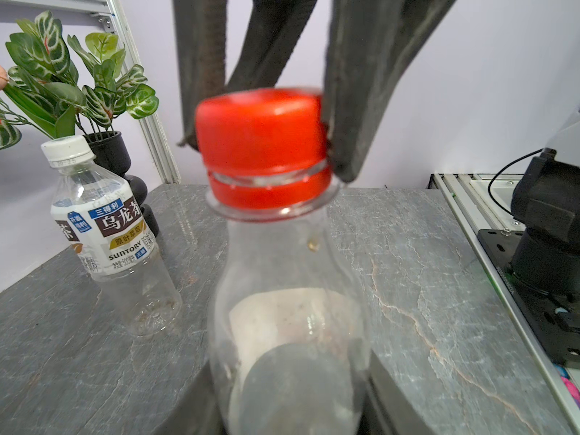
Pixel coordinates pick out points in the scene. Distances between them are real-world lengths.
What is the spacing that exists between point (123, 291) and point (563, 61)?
761 millimetres

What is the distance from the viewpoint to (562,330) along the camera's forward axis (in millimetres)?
245

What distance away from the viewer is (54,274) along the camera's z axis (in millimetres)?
401

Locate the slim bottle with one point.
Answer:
(286, 282)

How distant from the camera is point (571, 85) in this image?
1.479ft

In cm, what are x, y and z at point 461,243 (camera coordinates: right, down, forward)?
(25.7, 3.7, 37.1)

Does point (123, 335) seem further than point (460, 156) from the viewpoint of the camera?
No

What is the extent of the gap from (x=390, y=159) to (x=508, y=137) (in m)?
0.23

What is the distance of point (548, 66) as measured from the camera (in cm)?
44.3

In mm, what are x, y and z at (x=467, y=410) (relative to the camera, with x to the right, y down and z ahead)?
(147, 151, 206)

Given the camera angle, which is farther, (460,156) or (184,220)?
(460,156)

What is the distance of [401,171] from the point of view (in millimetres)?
587

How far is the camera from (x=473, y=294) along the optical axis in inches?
11.73

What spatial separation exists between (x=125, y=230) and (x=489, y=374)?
357mm

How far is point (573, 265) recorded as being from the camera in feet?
0.81

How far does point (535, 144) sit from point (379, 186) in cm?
31.0

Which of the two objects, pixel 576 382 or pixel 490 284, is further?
pixel 490 284

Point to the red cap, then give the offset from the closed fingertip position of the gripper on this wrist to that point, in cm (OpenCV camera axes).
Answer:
[260, 127], offset (-0.5, -6.7, -4.6)

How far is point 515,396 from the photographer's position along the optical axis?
21.2 cm
